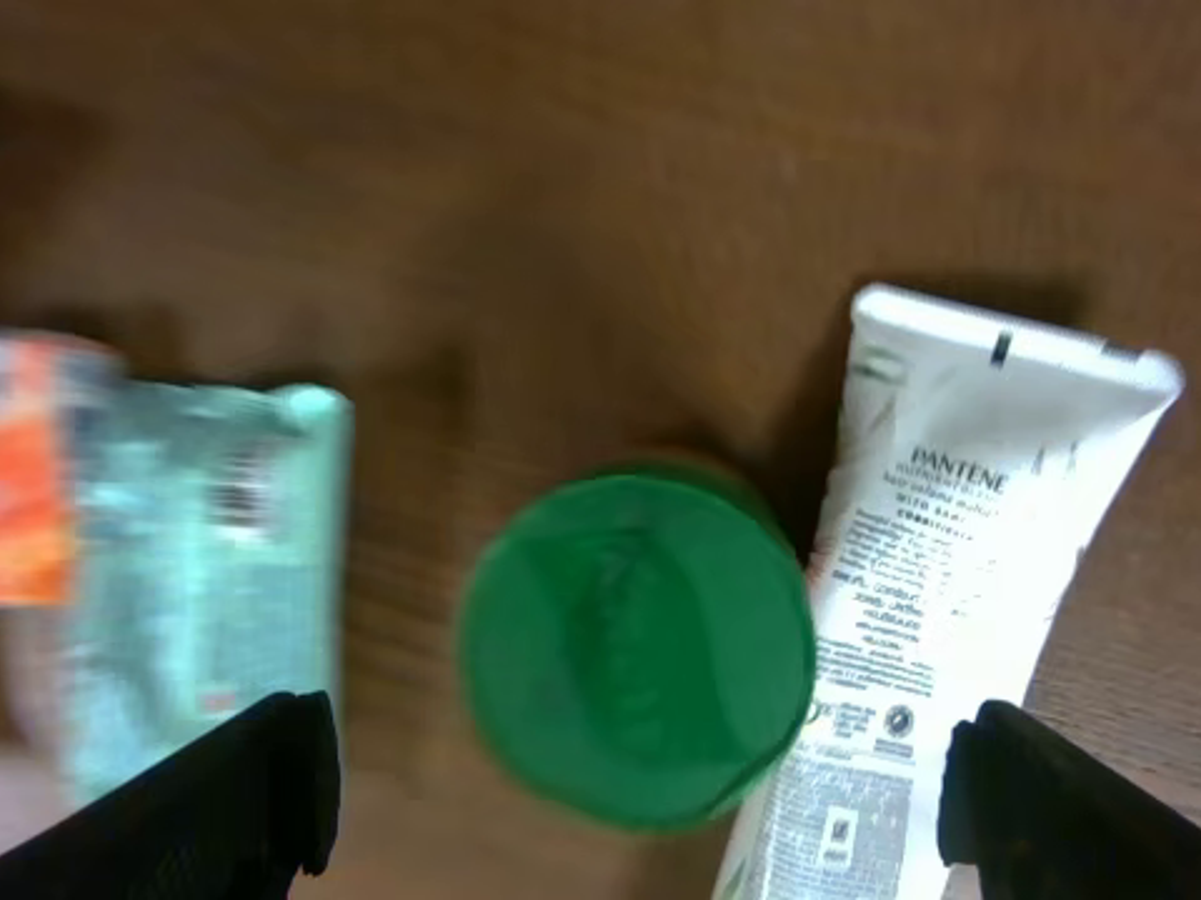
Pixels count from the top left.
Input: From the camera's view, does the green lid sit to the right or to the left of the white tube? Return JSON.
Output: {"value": "left"}
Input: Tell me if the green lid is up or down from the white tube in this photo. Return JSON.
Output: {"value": "down"}
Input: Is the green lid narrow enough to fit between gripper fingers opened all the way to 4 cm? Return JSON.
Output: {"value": false}
